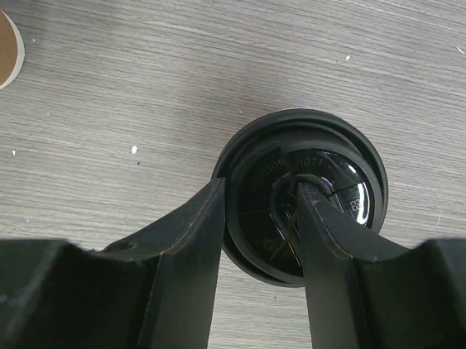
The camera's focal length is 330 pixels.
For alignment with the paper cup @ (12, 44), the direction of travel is left.
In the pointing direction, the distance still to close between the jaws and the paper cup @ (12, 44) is 9 cm.
